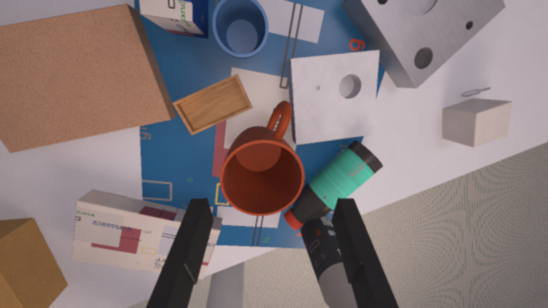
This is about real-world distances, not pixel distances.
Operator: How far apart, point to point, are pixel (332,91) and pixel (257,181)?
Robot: 15 cm
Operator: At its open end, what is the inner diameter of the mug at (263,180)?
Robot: 7 cm
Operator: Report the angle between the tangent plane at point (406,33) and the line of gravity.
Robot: 90 degrees
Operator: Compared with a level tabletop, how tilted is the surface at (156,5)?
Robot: 0 degrees
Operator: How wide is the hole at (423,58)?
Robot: 2 cm
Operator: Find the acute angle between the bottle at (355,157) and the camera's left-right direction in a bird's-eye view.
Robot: 44 degrees
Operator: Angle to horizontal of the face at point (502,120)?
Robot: 0 degrees
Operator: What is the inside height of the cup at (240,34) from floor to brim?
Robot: 5 cm
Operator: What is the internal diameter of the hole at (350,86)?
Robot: 3 cm
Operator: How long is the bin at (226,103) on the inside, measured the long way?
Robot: 8 cm
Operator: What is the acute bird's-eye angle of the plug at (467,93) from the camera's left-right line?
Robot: 13 degrees
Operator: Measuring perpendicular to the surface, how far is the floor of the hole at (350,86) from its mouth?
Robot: 2 cm
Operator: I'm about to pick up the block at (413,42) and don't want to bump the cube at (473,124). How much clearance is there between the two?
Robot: 8 cm
